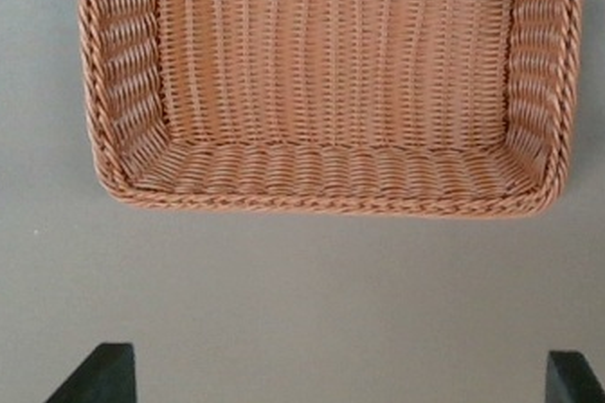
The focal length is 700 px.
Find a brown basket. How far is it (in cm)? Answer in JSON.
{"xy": [341, 36], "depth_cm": 53.9}
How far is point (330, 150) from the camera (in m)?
0.557
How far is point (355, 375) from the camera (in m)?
0.609
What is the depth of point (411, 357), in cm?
60.5
